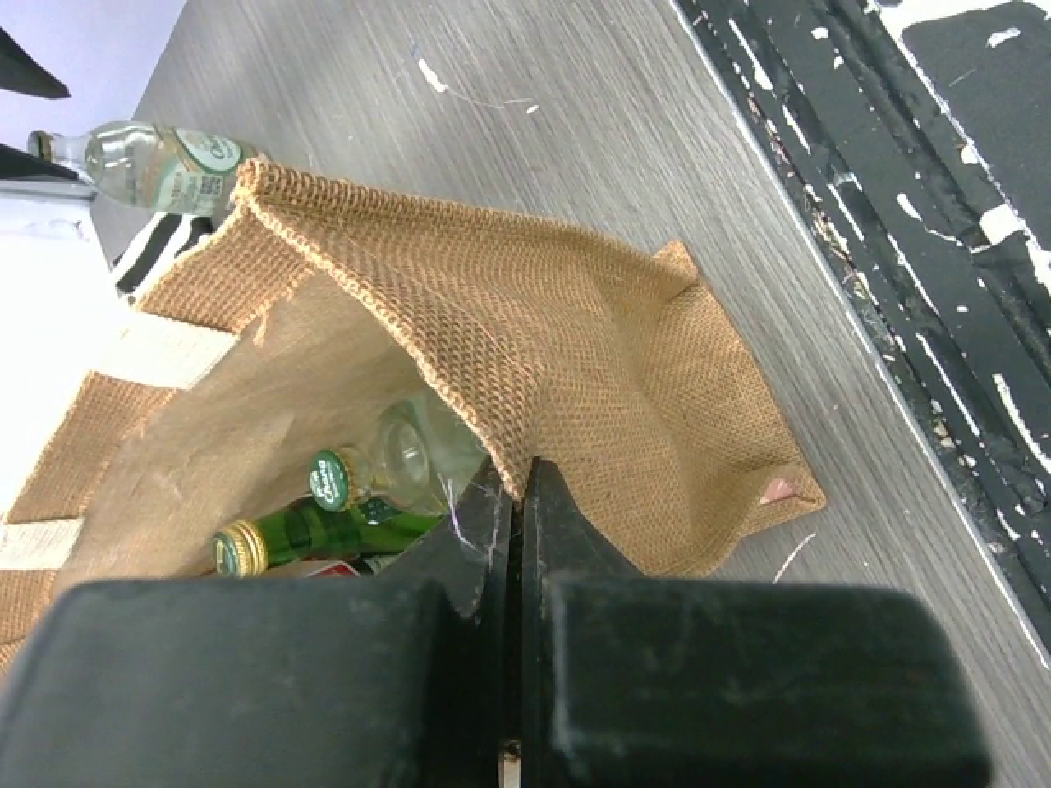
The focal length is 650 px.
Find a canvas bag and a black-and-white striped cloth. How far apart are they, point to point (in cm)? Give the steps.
Canvas bag: at (588, 353), depth ≈ 17.7 cm
Black-and-white striped cloth: at (169, 233), depth ≈ 65.7 cm
Gap across the image ≈ 41.4 cm
Depth gap = 65.7 − 17.7 = 48.0 cm
Distance = √(gap across the image² + depth gap²) = √(41.4² + 48.0²) = 63.4 cm
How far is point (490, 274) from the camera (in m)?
0.175
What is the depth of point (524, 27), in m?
0.379
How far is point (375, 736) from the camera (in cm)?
3.1
